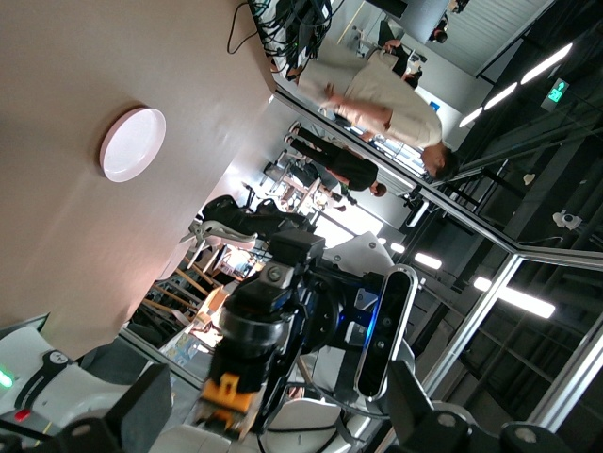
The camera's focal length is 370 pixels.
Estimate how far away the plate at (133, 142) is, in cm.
85.1
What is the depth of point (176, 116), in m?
0.931
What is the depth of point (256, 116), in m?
1.485
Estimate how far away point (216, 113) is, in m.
1.135
